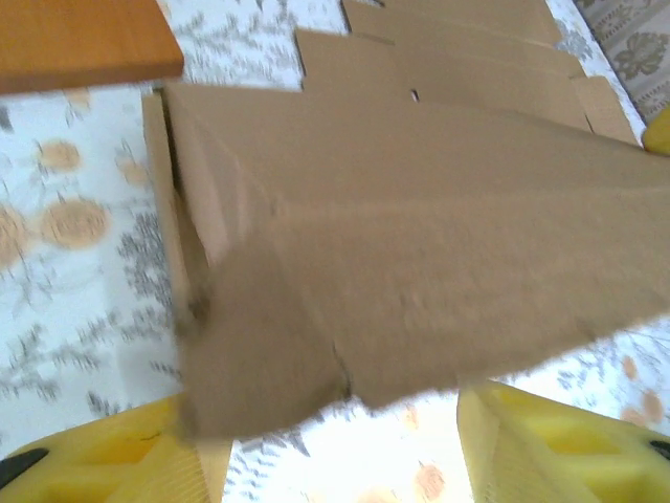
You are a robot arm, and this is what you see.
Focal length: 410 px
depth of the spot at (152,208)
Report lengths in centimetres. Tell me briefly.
Maybe 23.1 cm.
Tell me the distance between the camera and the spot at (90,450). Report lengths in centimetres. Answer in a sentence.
The spot at (90,450) sits about 6.6 cm away.
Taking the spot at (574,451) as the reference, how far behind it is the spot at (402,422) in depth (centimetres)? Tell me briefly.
About 18.2 cm.
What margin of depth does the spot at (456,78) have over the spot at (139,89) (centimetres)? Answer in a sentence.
The spot at (456,78) sits 15.5 cm further back.
